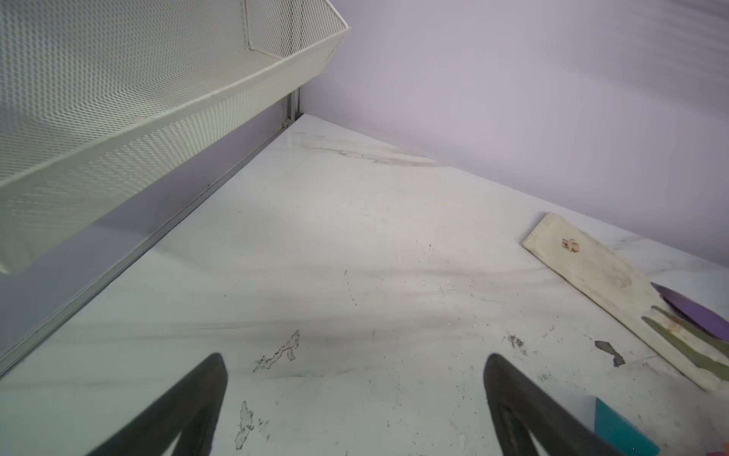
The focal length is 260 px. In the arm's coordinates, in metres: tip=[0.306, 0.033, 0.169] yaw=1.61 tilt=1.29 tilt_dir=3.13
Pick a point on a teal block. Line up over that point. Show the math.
Teal block: at (616, 431)
Where the gripper would land: (316, 450)
Error right in the image ≈ 0.259 m
Error up in the image ≈ 0.014 m
Image right, in the arm's axes = (cos(yaw), sin(yaw)) = (cos(1.61), sin(1.61)) = (-0.039, 0.999)
Image up, in the arm's axes = (-sin(yaw), cos(yaw)) = (-0.999, -0.039)
Move = error right * image right + error up * image up = 0.259 * (-0.039, 0.999) + 0.014 * (-0.999, -0.039) = (-0.024, 0.258) m
Goal = tip + move = (0.306, 0.033) + (-0.024, 0.258) = (0.282, 0.291) m
Distance to move = sqrt((-0.024)^2 + 0.258^2) = 0.259 m
Lined up before moving (within 0.02 m)? 0.259 >= 0.02, so no
